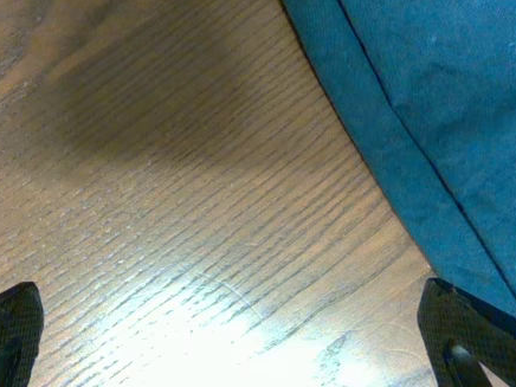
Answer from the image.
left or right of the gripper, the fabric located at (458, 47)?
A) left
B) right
B)

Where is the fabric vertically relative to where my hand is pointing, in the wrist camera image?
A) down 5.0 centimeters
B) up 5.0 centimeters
B)

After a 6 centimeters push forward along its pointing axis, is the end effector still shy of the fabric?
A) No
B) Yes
B)

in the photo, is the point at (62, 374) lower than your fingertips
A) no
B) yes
B)

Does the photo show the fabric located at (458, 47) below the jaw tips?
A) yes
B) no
B)

